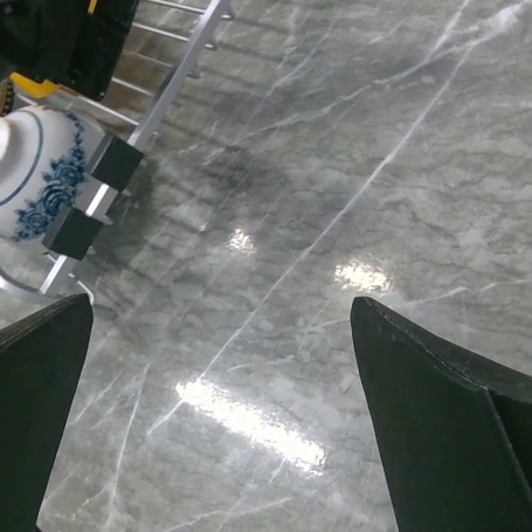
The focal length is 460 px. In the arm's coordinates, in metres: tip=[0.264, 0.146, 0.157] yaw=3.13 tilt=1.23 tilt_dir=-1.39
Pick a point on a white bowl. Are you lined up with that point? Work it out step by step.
White bowl: at (27, 158)
Where the gripper would land if lowered straight down: (344, 345)
Error right in the image ~ -0.177 m
Error up in the image ~ 0.121 m
Image right, in the arm's axes = (cos(yaw), sin(yaw)) = (cos(3.13), sin(3.13)) = (-1.000, 0.012)
Image up, in the arm's axes = (-sin(yaw), cos(yaw)) = (-0.012, -1.000)
Move = error right * image right + error up * image up = -0.177 * (-1.000, 0.012) + 0.121 * (-0.012, -1.000) = (0.176, -0.123) m
Target = tip + move = (0.264, 0.146) + (0.176, -0.123) = (0.440, 0.023) m
Length of the move = sqrt(0.176**2 + (-0.123)**2) = 0.215 m
Lined up (within 0.02 m)? 0.215 >= 0.02, so no
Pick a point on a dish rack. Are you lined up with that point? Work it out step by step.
Dish rack: at (74, 222)
Where the gripper would land if lowered straight down: (344, 345)
Error right in the image ~ -0.145 m
Error up in the image ~ 0.075 m
Image right, in the arm's axes = (cos(yaw), sin(yaw)) = (cos(3.13), sin(3.13)) = (-1.000, 0.012)
Image up, in the arm's axes = (-sin(yaw), cos(yaw)) = (-0.012, -1.000)
Move = error right * image right + error up * image up = -0.145 * (-1.000, 0.012) + 0.075 * (-0.012, -1.000) = (0.144, -0.077) m
Target = tip + move = (0.264, 0.146) + (0.144, -0.077) = (0.408, 0.069) m
Length of the move = sqrt(0.144**2 + (-0.077)**2) = 0.163 m
Lined up (within 0.02 m)? 0.163 >= 0.02, so no
